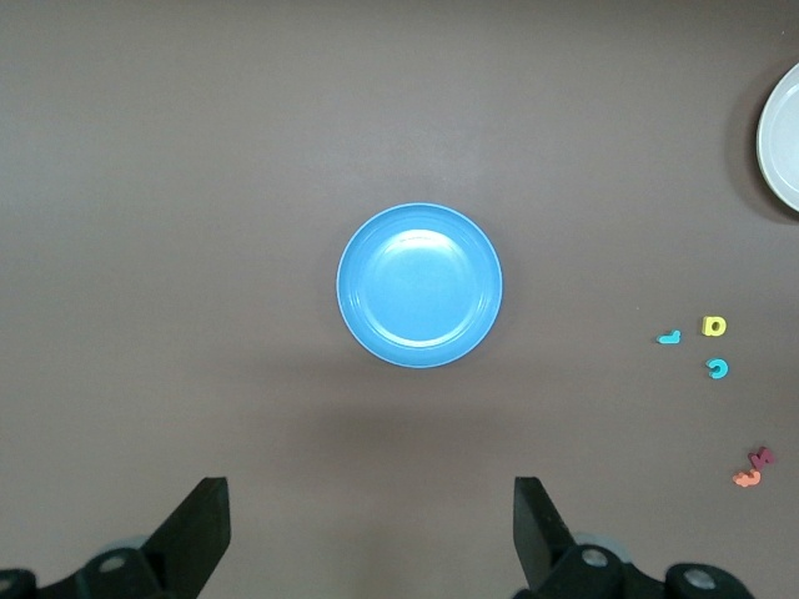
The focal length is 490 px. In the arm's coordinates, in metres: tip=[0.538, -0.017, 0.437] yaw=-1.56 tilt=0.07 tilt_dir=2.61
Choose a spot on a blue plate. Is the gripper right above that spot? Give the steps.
Blue plate: pixel (420, 273)
Where the gripper would land: (407, 304)
Gap right in the image ≈ 0.015 m
Gap up in the image ≈ 0.037 m
Image right, in the arm's axes = (cos(yaw), sin(yaw)) = (cos(-1.56), sin(-1.56)) = (0.011, -1.000)
Image up, in the arm's axes = (-sin(yaw), cos(yaw)) = (1.000, 0.011)
Move = gap right · image right + gap up · image up = 0.015 · (0.011, -1.000) + 0.037 · (1.000, 0.011) = (0.037, -0.015) m
Goal = tip + move = (0.538, -0.017) + (0.037, -0.015) = (0.575, -0.032) m
Distance to move = √(0.037² + (-0.015)²) = 0.040 m
Lined up (within 0.02 m)? 0.040 ≥ 0.02, so no
